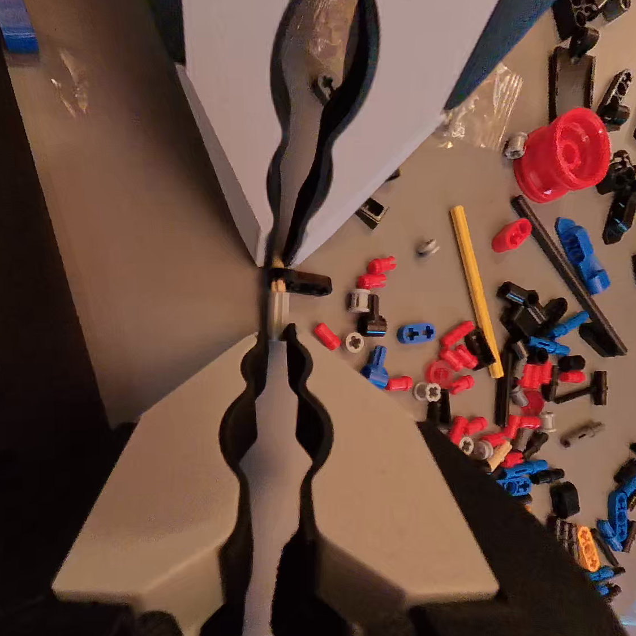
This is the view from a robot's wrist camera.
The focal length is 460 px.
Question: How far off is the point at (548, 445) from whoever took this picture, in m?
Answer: Approximately 0.210 m.

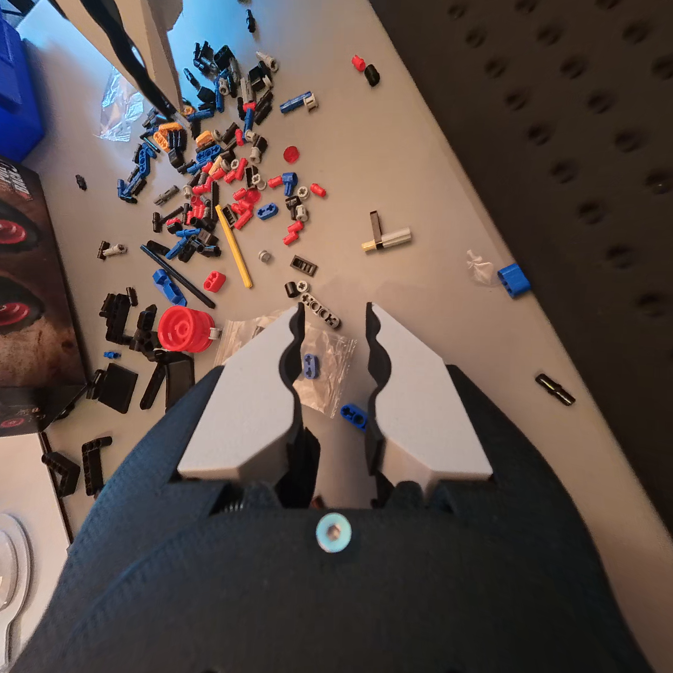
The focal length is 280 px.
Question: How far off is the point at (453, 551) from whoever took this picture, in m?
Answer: Approximately 0.047 m.

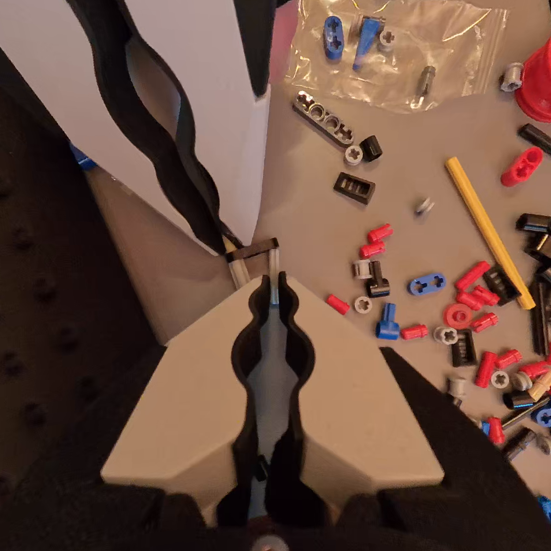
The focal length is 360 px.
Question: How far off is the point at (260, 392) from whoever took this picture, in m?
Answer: Approximately 0.151 m.

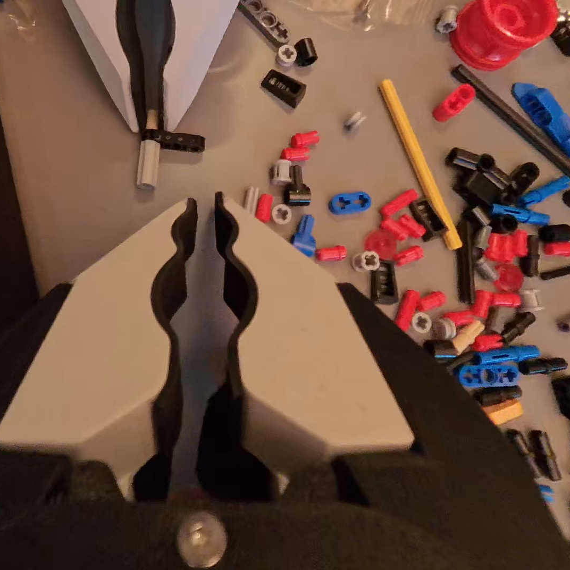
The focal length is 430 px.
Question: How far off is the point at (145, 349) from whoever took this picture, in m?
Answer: Approximately 0.077 m.

